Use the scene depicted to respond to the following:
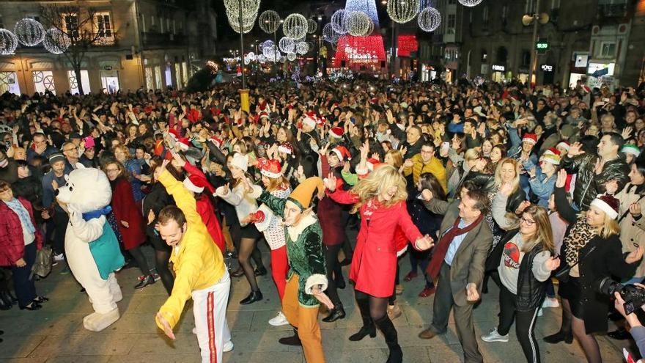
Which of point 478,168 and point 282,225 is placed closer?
point 282,225

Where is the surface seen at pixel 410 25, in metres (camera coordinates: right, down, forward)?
(11.39, -20.30, 56.34)

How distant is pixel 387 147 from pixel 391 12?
1282 cm

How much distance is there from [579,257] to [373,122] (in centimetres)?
746

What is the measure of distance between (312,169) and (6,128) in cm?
900

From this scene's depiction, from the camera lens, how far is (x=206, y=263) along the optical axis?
3.82 metres

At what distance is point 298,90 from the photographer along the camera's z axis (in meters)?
21.6

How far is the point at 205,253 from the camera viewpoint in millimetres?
3812

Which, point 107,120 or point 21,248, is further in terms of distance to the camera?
point 107,120

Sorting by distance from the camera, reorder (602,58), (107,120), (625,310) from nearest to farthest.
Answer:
(625,310)
(107,120)
(602,58)

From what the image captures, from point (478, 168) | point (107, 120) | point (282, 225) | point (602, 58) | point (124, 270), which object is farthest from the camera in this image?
point (602, 58)

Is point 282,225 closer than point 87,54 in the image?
Yes

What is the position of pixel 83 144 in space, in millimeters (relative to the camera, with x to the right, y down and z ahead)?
(-4329, -665, 7863)

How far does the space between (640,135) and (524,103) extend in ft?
23.2

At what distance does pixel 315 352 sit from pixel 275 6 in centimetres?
6729

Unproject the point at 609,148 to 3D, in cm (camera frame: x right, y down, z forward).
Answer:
(366, -42, 553)

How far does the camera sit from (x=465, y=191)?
4.03 metres

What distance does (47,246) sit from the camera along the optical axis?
22.2 ft

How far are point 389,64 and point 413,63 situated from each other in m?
3.57

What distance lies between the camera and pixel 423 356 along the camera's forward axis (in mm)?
4629

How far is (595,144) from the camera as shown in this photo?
7.06m

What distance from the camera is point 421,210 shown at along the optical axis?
19.7 ft

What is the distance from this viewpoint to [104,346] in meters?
4.88
